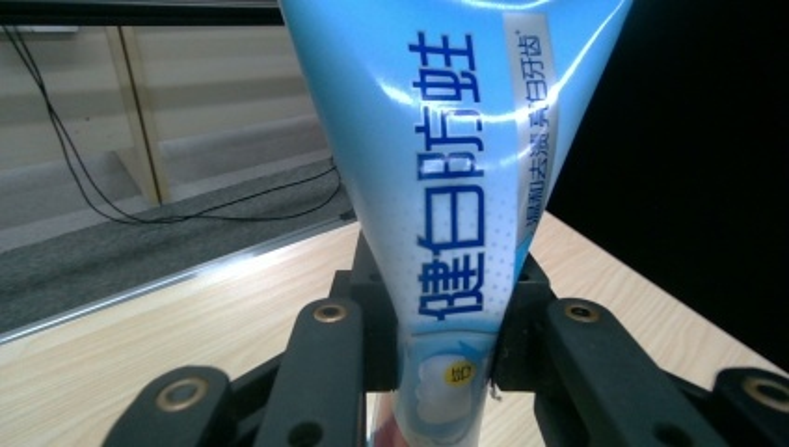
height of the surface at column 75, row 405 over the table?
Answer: 0.0 inches
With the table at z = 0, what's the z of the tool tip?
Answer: 9.6 inches
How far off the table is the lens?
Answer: 12.5 inches
